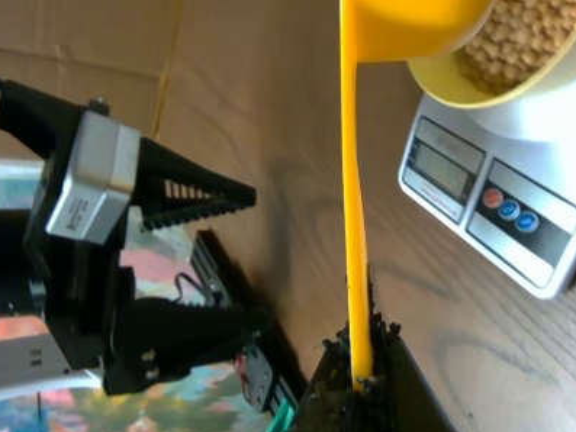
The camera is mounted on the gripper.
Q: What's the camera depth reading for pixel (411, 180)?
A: approx. 350 mm
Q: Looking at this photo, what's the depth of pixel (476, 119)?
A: approx. 278 mm
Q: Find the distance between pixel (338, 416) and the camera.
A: approx. 66 mm
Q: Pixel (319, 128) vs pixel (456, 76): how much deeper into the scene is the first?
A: approx. 230 mm
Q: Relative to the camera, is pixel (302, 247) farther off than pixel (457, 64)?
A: yes
